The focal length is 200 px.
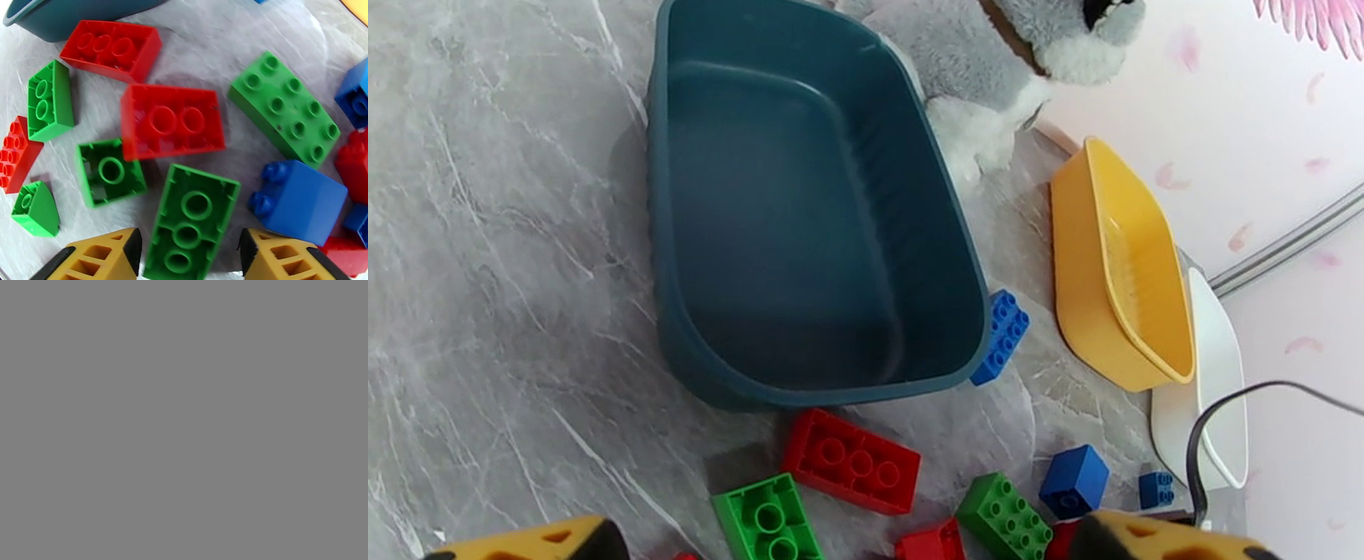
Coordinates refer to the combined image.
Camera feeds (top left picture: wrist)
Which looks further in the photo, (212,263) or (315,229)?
(212,263)

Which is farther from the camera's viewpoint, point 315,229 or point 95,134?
point 95,134

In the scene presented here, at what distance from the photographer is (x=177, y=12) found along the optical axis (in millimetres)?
117

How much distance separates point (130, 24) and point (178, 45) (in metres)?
0.04

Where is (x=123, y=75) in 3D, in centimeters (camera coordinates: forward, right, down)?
(9.5, -3.5, -3.6)

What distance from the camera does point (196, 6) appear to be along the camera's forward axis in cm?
11.7

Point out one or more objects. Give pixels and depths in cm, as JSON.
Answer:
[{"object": "upturned green square", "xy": [110, 172], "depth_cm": 9.3}, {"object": "upturned red block", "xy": [172, 122], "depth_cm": 8.7}, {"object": "blue cube", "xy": [299, 201], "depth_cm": 7.0}, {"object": "upturned green brick", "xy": [193, 217], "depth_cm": 8.4}]

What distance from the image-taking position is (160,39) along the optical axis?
4.57 inches

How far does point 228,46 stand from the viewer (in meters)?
0.11

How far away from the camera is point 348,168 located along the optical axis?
0.278 feet

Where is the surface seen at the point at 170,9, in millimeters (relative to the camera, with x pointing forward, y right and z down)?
(118, -14, -98)

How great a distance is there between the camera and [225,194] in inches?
3.36

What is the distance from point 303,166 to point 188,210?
5.5cm

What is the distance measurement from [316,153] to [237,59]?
0.236 feet

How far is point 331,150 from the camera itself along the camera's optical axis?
0.10 metres

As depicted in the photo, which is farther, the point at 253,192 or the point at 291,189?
the point at 253,192

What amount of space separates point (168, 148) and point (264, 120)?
1.87 inches

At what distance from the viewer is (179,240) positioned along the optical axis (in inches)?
3.30
